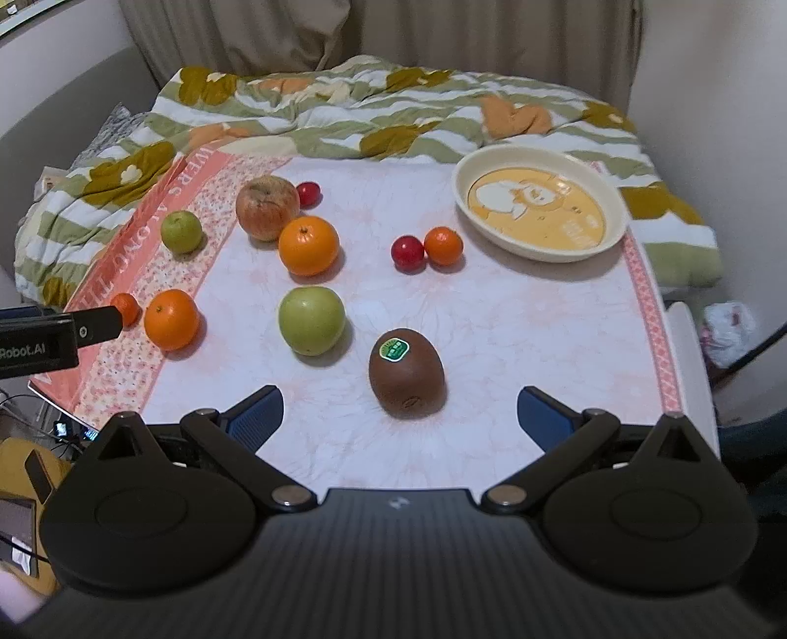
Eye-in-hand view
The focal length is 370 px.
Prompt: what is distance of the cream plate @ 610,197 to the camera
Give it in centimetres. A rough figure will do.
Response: 36

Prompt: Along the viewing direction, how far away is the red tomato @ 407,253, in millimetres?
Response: 334

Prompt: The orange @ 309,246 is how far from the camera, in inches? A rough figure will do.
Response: 13

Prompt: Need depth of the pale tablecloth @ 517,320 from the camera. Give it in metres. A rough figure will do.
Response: 0.31

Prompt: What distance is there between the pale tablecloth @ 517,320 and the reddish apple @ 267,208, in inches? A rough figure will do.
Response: 10

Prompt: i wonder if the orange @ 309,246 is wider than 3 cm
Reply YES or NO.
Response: YES

